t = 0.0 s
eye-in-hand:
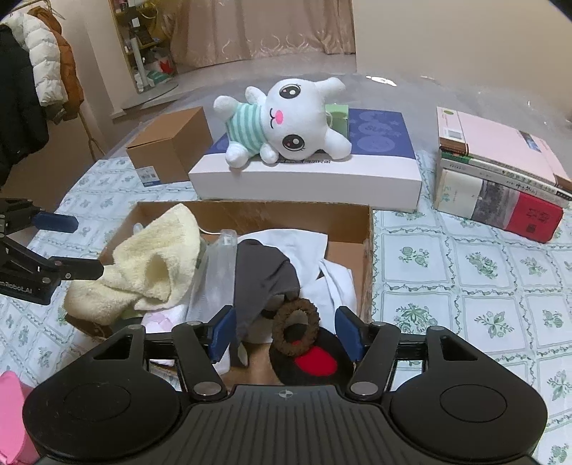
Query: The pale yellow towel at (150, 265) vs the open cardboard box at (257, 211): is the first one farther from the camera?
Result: no
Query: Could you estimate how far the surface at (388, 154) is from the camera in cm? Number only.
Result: 35.7
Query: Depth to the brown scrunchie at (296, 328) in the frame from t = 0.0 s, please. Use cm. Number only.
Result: 25.5
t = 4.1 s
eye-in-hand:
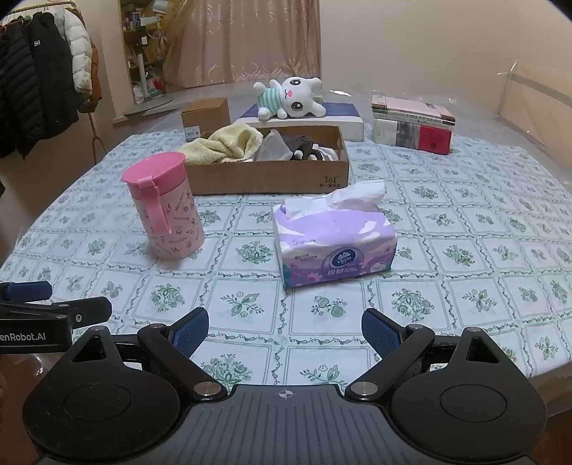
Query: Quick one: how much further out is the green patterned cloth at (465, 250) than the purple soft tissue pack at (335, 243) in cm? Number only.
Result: 6.0
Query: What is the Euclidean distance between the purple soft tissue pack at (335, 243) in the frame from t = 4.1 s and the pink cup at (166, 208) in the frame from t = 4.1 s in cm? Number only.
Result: 21.0
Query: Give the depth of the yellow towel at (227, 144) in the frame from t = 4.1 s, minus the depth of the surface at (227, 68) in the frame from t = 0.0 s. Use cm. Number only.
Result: -97.3
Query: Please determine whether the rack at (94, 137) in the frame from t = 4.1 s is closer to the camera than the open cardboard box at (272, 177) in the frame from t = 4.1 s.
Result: no
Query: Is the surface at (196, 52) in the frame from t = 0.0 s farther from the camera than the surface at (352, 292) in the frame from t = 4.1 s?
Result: yes
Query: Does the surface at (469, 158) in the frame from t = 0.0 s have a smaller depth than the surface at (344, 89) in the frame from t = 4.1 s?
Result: yes
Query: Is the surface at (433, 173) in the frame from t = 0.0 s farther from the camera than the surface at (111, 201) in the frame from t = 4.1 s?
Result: no
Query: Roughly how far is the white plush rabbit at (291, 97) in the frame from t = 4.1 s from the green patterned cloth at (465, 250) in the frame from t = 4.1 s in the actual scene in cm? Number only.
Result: 54.8
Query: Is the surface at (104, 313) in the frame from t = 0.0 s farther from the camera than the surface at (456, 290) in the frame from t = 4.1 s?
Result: no
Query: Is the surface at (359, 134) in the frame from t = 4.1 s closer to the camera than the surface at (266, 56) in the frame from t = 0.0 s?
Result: yes
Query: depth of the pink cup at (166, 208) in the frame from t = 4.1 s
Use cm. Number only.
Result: 31.4
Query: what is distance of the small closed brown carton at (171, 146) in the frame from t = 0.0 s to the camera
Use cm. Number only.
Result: 43.9
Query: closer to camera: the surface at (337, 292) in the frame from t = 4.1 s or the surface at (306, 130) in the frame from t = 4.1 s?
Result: surface at (337, 292) in the frame from t = 4.1 s
